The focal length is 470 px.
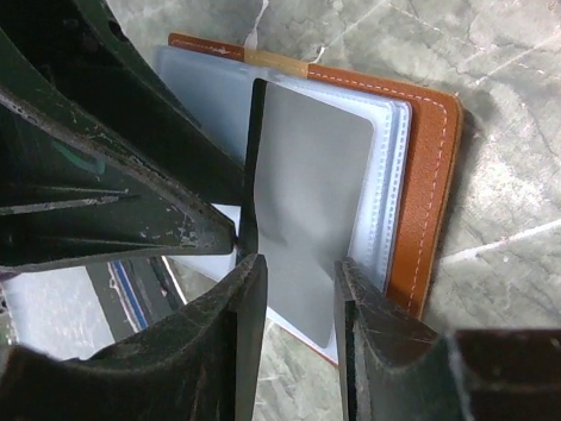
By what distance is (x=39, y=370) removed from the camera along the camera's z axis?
0.037 m

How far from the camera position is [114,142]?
149 mm

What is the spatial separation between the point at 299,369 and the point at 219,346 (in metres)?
0.118

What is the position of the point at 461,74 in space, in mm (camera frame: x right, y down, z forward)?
(48, -36, 121)

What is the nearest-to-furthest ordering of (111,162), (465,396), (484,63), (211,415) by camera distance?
(465,396)
(211,415)
(484,63)
(111,162)

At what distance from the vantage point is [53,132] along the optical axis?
5.39 inches

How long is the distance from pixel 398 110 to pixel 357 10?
0.041 m

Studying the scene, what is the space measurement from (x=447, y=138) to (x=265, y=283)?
72 mm

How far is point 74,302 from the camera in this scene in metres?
0.425

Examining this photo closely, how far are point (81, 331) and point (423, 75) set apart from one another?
1.271 feet

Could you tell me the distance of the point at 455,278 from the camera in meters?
0.130

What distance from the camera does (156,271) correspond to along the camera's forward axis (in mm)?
289

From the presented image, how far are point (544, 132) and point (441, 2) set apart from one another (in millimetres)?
45

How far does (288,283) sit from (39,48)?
121 millimetres

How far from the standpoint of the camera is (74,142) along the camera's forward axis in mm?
140

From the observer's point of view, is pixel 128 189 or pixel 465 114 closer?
pixel 465 114

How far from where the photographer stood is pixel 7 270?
16.3 centimetres

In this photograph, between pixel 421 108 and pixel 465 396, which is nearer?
pixel 465 396

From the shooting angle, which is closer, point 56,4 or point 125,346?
point 125,346

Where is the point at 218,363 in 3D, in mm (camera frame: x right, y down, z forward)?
(-11, 26, 82)

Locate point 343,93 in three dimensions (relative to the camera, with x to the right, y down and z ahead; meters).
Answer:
(0.019, -0.035, 0.139)

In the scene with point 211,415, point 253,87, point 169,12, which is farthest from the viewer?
point 169,12

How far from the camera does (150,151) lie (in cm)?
18.8
